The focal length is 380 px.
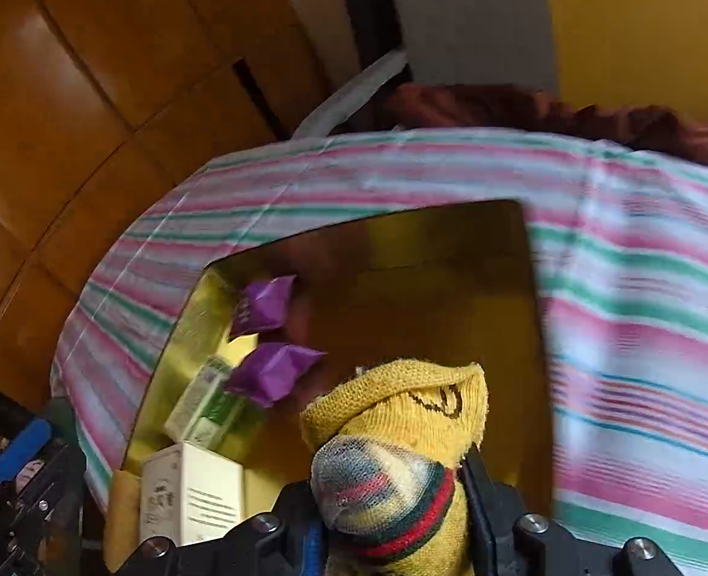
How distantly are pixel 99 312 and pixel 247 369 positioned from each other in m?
0.494

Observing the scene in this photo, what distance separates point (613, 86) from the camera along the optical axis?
57.8cm

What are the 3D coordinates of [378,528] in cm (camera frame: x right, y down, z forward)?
(0.4, 4.8, 6.4)

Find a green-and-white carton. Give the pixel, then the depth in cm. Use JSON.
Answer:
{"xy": [206, 408], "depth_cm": 24.6}

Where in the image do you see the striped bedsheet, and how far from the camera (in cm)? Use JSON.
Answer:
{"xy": [680, 305], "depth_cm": 17.1}

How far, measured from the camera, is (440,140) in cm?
40.0

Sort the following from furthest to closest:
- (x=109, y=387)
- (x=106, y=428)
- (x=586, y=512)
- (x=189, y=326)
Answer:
1. (x=109, y=387)
2. (x=106, y=428)
3. (x=189, y=326)
4. (x=586, y=512)

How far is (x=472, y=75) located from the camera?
0.774m

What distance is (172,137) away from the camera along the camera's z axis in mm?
885

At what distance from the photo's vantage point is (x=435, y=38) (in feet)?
2.500

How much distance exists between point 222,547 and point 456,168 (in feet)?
1.178

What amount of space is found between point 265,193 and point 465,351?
376mm

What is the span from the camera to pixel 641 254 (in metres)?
0.209

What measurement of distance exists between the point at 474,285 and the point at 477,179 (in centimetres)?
13.1

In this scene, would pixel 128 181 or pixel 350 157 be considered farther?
pixel 128 181

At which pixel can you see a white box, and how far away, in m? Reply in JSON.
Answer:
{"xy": [194, 494], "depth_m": 0.180}

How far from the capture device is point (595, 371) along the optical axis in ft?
0.584

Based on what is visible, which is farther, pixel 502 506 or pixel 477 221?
pixel 477 221

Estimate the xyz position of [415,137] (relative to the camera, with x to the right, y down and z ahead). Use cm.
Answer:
(6.9, -18.5, 42.5)

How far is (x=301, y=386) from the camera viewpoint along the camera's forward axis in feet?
0.843
